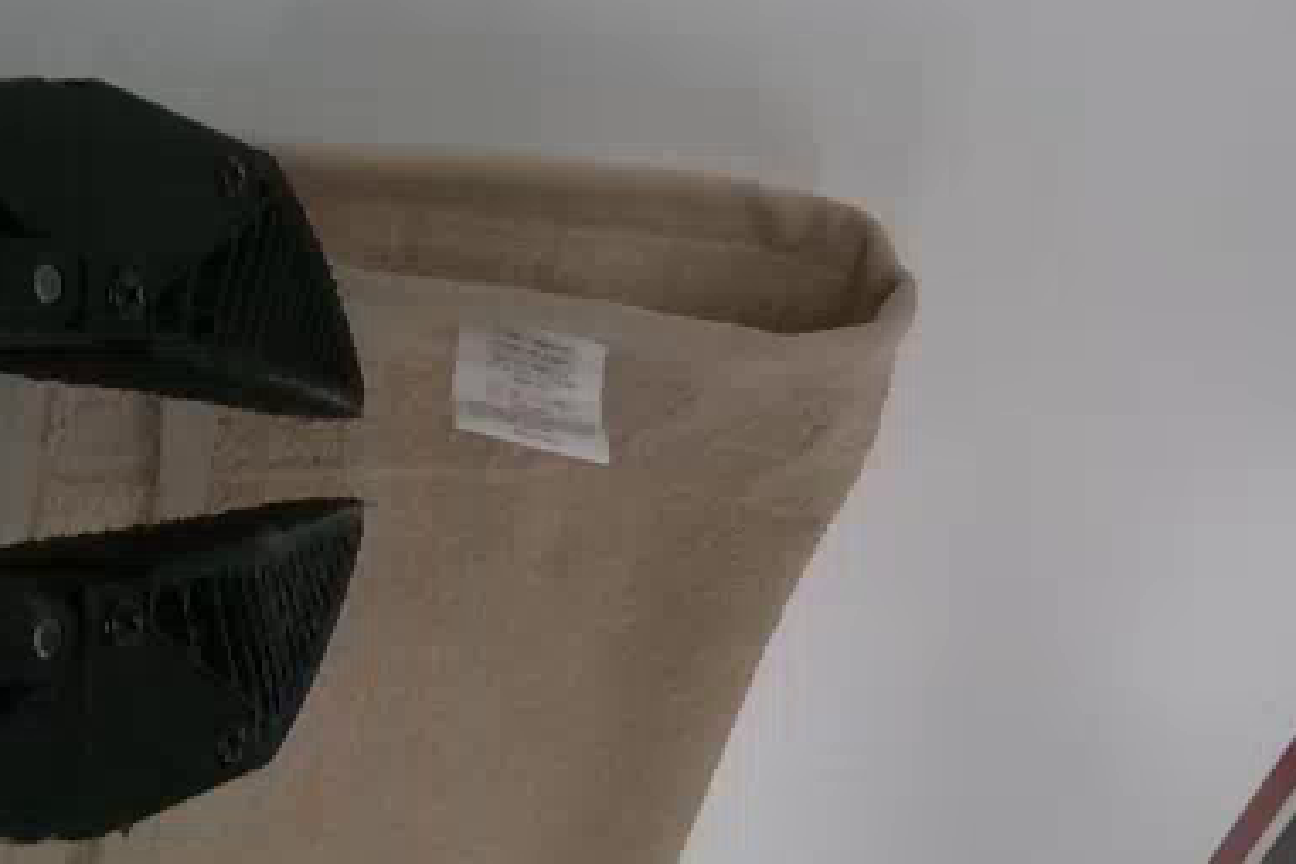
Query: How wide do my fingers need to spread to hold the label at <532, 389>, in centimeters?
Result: 2.9 centimeters.
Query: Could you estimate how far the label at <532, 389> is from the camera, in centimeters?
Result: 26.1 centimeters.
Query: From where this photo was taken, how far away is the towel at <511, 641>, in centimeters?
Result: 31.2 centimeters.
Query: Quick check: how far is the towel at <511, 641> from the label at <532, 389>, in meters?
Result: 0.077 meters.
